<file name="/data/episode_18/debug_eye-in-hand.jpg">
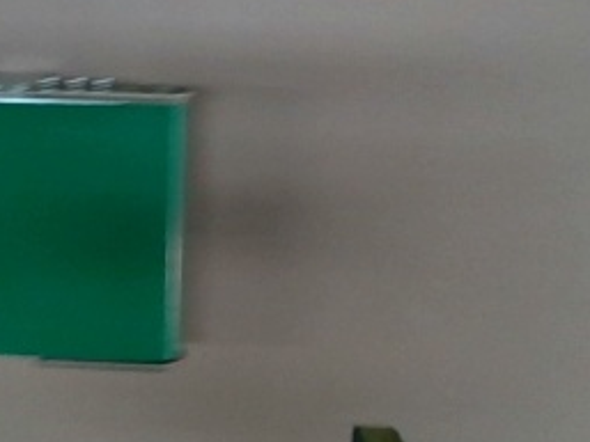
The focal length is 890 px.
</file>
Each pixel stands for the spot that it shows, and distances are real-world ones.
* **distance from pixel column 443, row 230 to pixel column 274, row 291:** 112 mm
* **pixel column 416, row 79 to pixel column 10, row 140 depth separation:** 83 mm
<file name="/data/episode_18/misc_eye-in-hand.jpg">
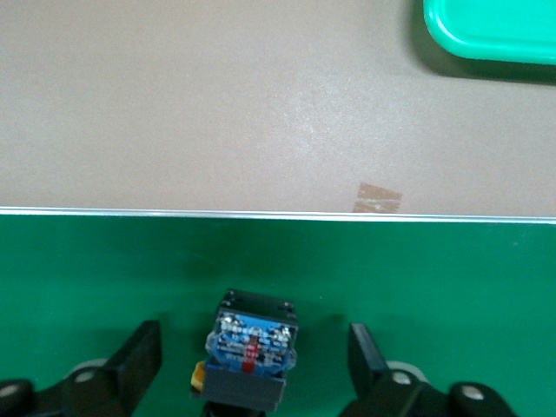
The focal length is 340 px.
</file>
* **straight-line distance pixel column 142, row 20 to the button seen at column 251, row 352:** 210 mm
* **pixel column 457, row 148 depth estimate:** 222 mm
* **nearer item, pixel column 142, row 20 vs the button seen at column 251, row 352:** the button seen at column 251, row 352
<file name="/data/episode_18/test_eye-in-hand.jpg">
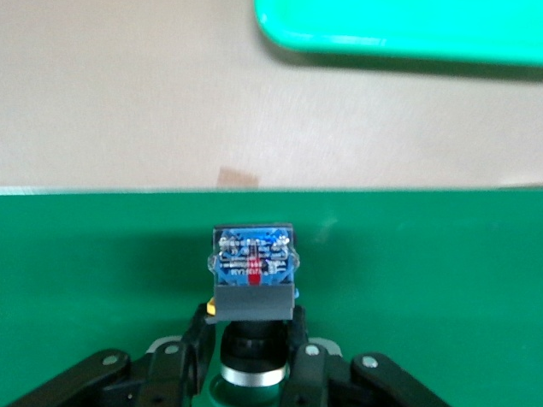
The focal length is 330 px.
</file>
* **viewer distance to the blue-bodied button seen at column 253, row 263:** 126 mm
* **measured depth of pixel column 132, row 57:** 235 mm
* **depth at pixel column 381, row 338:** 169 mm
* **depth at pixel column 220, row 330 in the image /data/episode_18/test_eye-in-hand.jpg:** 159 mm
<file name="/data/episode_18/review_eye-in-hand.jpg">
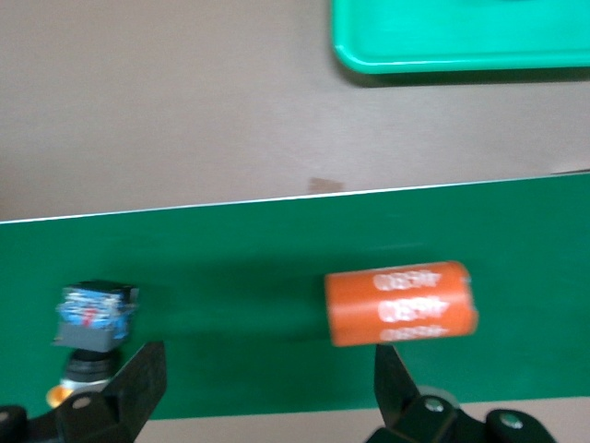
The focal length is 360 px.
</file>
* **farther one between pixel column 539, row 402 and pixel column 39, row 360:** pixel column 539, row 402
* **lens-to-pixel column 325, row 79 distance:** 299 mm
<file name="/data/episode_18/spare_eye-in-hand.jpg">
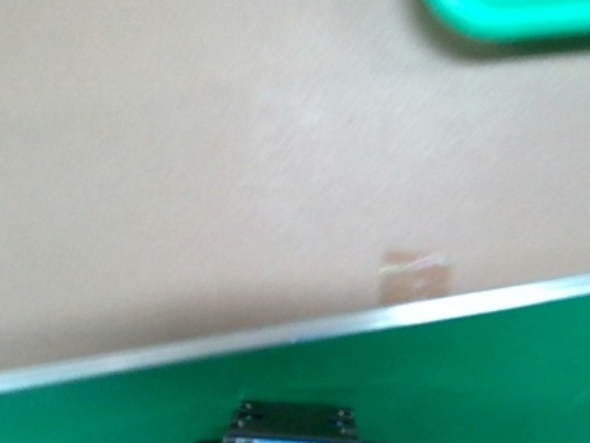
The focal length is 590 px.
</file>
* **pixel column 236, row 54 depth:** 247 mm
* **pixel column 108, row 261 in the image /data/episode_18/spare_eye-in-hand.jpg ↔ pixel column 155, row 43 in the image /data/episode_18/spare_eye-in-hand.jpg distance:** 92 mm
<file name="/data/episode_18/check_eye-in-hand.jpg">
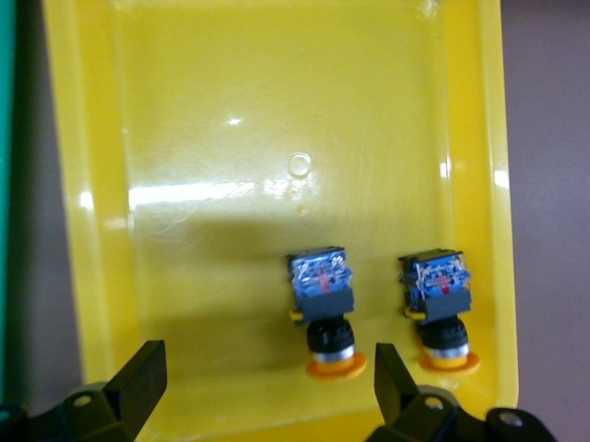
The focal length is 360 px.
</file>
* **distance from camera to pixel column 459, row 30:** 237 mm
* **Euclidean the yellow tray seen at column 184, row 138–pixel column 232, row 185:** 41 mm
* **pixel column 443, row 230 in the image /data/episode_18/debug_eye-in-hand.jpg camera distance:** 572 mm
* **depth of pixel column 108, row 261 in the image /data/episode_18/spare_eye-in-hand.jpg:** 250 mm
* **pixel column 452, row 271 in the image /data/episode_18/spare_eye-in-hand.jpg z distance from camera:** 246 mm
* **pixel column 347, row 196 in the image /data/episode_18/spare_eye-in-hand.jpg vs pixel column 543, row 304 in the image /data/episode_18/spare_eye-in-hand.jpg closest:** pixel column 543, row 304 in the image /data/episode_18/spare_eye-in-hand.jpg
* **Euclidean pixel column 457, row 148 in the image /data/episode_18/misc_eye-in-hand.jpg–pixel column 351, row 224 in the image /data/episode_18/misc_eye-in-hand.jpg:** 119 mm
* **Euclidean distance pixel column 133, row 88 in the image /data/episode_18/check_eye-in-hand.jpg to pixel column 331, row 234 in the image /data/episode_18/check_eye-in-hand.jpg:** 154 mm
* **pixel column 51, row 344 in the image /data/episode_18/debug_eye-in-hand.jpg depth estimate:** 497 mm
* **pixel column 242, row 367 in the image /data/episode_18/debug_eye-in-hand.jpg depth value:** 593 mm
